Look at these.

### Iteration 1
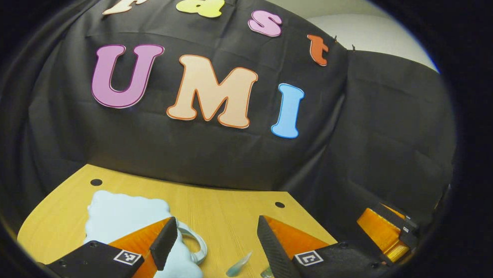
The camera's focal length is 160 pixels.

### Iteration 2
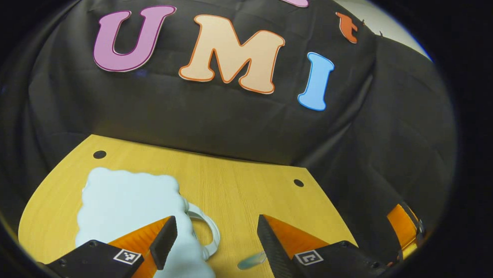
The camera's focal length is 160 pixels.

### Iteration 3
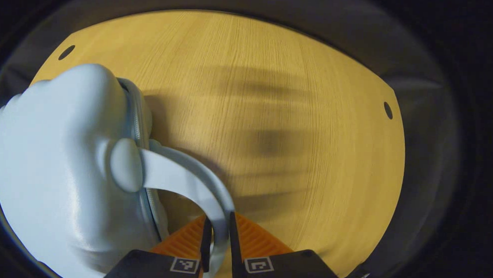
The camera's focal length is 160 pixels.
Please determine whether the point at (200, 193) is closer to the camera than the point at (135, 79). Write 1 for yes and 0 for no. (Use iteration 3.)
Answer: 1

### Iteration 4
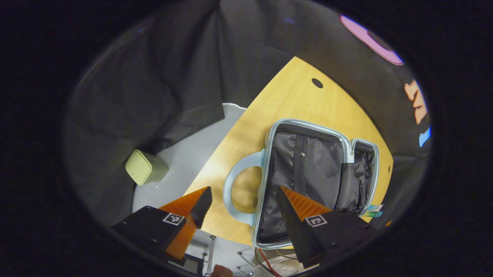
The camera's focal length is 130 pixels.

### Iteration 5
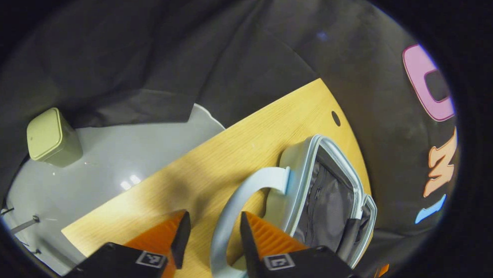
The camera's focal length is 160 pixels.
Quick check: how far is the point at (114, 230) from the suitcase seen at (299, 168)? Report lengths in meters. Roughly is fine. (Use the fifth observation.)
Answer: 0.23 metres

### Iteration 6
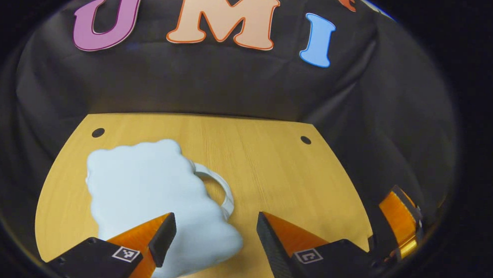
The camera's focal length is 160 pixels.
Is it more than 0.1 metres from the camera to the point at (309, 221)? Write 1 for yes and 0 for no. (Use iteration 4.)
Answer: 0
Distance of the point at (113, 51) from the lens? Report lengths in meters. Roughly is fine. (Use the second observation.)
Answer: 0.31 metres
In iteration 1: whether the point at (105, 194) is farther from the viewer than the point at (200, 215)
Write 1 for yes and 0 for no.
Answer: 0
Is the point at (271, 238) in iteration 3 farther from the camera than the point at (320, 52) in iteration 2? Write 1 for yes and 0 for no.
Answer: 0
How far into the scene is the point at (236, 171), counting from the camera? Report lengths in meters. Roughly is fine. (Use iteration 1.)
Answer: 0.71 metres
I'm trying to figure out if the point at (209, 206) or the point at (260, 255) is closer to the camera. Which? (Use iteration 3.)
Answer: the point at (260, 255)
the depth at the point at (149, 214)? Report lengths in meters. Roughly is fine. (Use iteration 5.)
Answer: 0.13 metres
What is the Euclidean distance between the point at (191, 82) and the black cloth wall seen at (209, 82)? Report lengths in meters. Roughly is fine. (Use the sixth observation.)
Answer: 0.06 metres
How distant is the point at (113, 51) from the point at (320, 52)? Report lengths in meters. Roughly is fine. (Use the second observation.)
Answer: 0.77 metres
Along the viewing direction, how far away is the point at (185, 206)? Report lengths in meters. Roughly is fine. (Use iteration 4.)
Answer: 0.08 metres
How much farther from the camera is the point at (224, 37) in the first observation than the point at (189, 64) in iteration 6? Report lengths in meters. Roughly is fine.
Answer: 0.15 metres
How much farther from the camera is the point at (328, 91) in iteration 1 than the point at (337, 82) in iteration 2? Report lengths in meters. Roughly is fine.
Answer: 0.16 metres
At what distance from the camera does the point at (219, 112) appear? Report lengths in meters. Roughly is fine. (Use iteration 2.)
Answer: 0.56 metres
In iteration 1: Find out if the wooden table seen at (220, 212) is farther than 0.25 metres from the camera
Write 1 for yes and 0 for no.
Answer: 1
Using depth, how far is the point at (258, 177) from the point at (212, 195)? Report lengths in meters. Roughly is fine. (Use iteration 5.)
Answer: 0.06 metres
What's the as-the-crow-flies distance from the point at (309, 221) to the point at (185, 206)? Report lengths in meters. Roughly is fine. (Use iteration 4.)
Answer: 0.09 metres
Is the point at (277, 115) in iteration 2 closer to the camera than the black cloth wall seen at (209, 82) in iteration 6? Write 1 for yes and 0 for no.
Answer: 0
